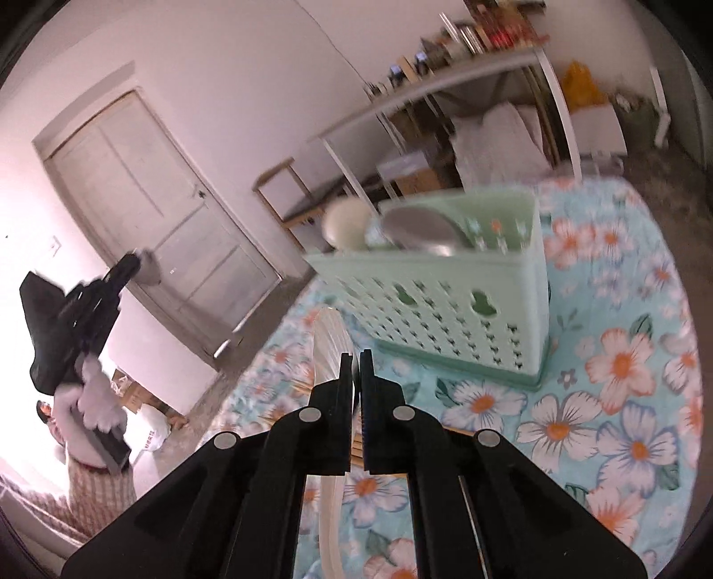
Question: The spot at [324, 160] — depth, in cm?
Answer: 186.3 cm.

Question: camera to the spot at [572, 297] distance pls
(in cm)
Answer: 19.1 cm.

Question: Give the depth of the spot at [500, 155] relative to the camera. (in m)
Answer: 1.133 m.

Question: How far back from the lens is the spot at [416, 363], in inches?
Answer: 10.1 in.

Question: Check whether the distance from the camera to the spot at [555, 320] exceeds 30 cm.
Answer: No.

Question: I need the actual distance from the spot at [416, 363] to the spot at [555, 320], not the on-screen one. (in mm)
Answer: 140 mm.

